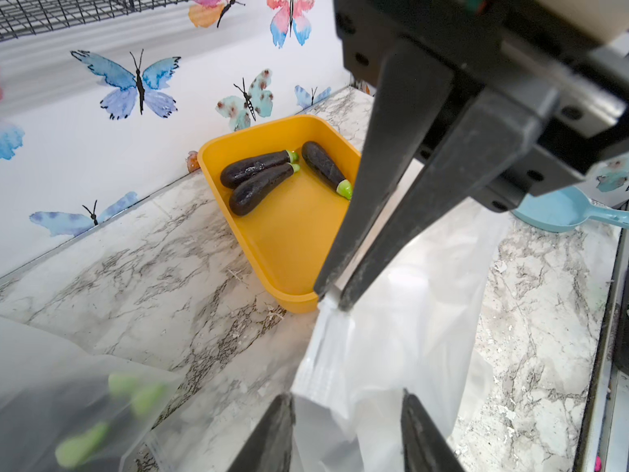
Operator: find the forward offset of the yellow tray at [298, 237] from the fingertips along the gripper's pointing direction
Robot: 36.2 cm
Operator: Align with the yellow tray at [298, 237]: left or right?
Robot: left
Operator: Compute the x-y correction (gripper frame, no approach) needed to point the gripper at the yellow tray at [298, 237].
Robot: 7.3 cm left; 10.6 cm down
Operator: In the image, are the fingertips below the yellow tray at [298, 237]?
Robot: yes
